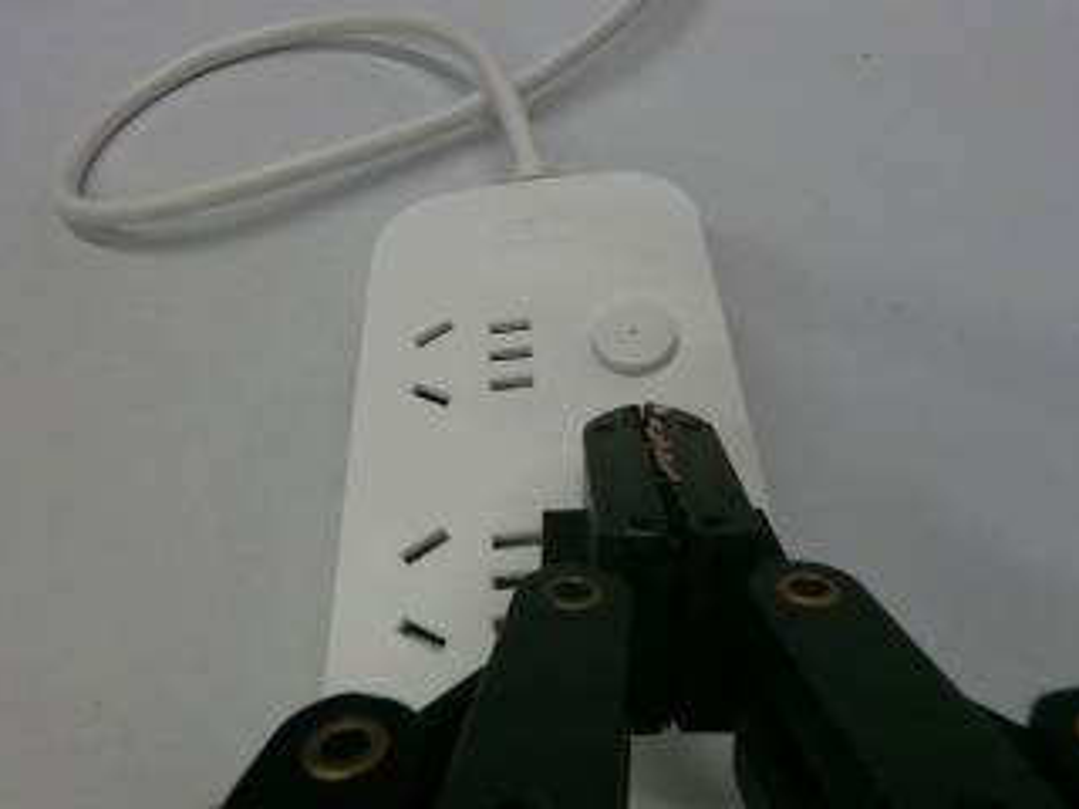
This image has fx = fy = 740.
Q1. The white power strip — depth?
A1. 0.136m

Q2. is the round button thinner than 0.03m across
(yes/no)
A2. Yes

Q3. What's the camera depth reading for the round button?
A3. 0.128m

